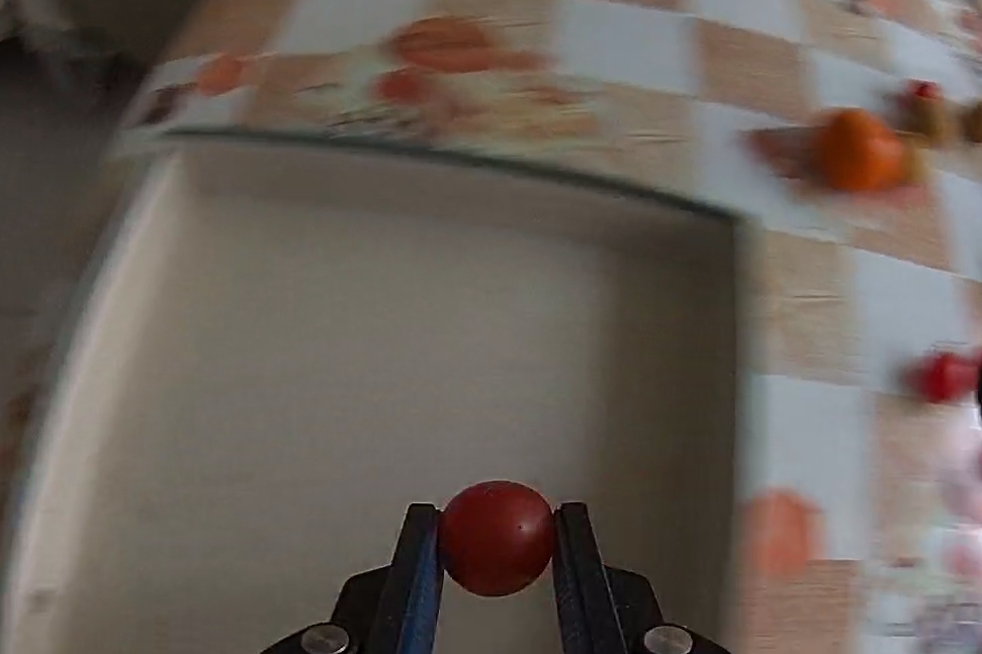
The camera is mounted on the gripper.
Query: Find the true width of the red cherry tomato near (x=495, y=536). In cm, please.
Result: approx. 2.2 centimetres
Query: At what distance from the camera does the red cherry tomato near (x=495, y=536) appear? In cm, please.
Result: approx. 10.9 centimetres
